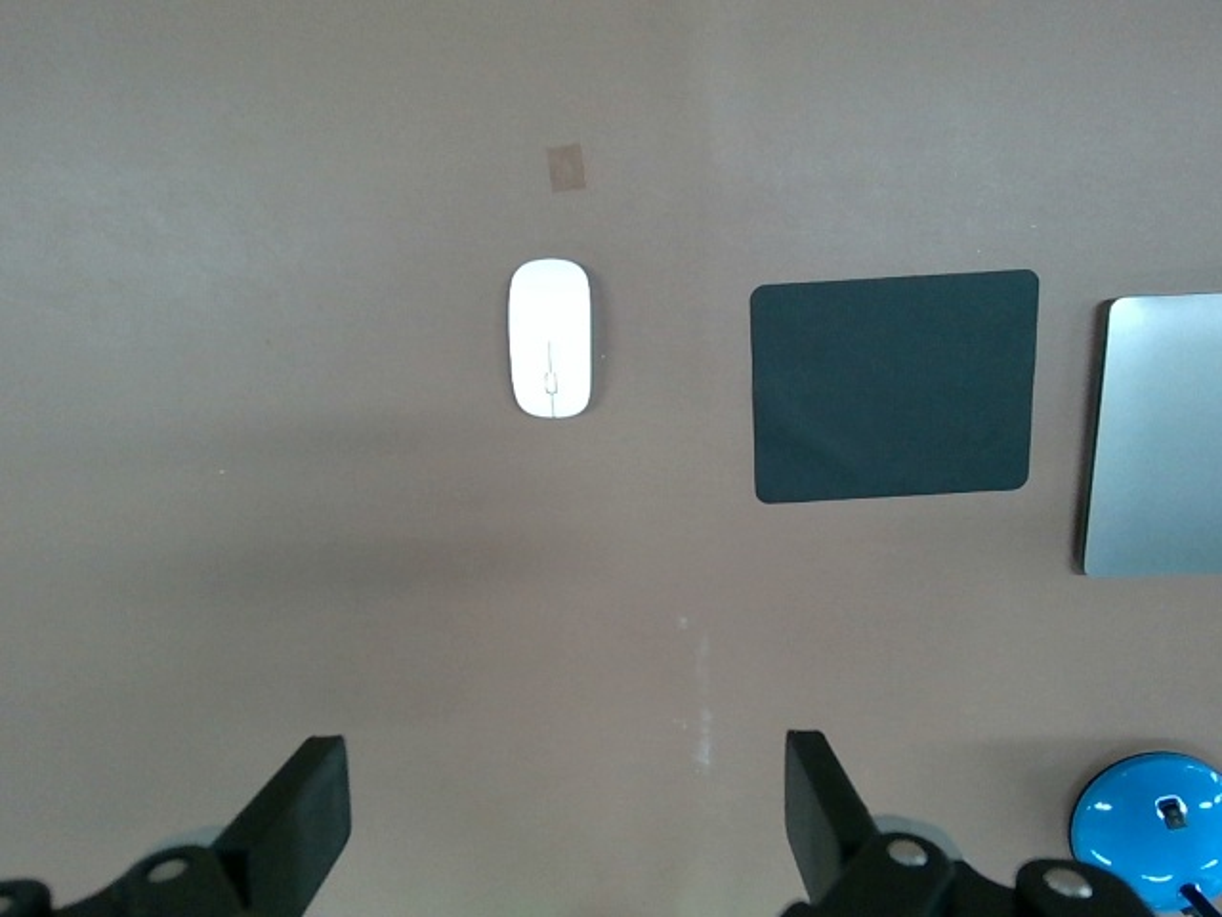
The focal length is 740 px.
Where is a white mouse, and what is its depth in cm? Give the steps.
Pixel: (548, 287)
Opposite edges: (549, 258), (549, 417)
Apparent span = 417 - 258 = 159 px
True span ≈ 11.2 cm
Distance = focal length · true span / apparent span = 740 · 11.2 / 159 = 52.1 cm
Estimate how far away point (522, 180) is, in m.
0.518
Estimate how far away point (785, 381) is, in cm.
54.5
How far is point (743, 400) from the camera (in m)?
0.549
